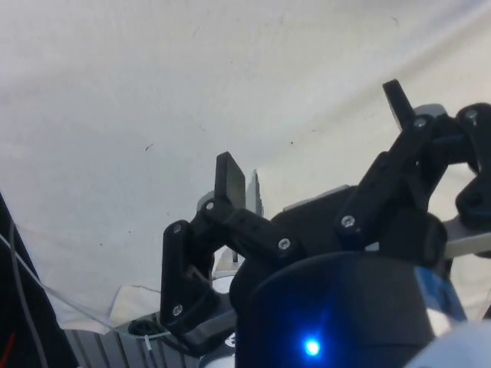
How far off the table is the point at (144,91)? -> 0.0 inches
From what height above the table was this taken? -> 21.2 inches
